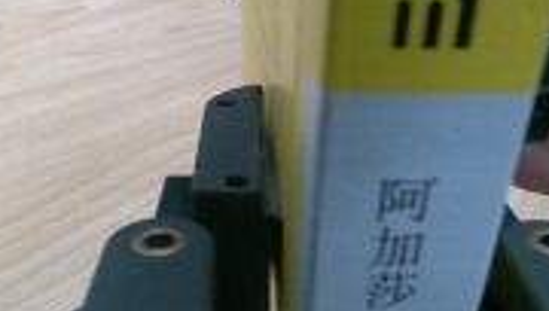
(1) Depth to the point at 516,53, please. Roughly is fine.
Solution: 5 centimetres from the camera.
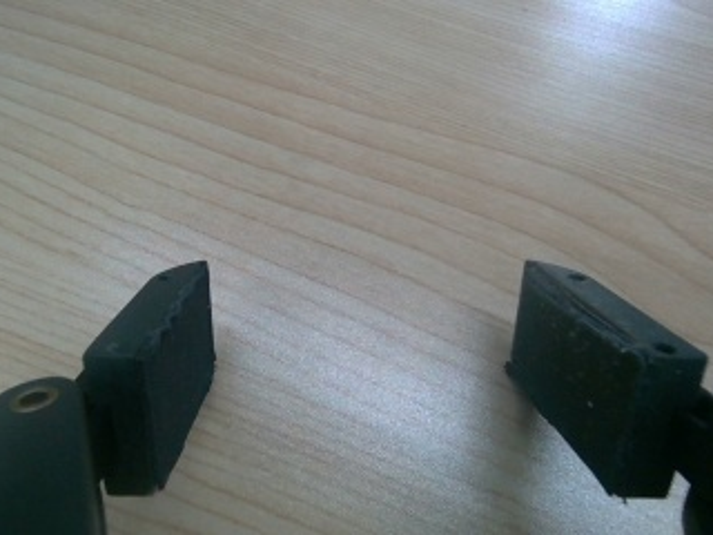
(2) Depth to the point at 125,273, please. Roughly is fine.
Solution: 11 centimetres from the camera.
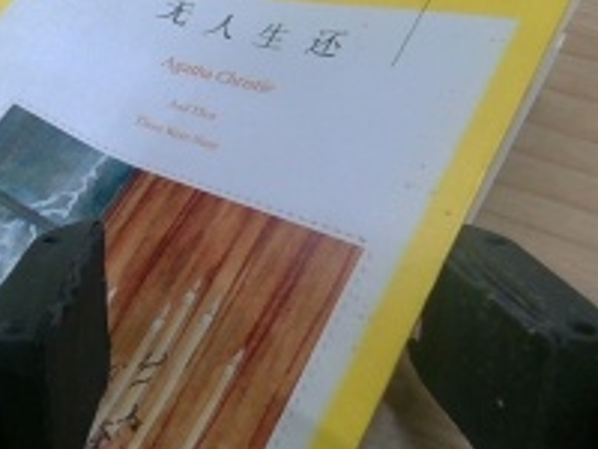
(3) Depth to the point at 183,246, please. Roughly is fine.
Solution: 12 centimetres from the camera.
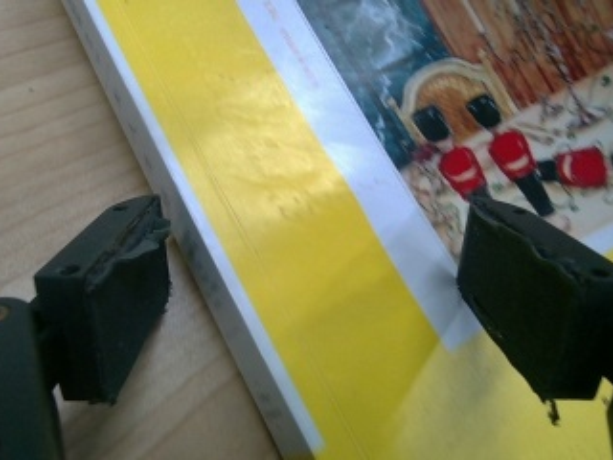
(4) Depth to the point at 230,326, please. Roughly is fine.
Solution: 9 centimetres from the camera.
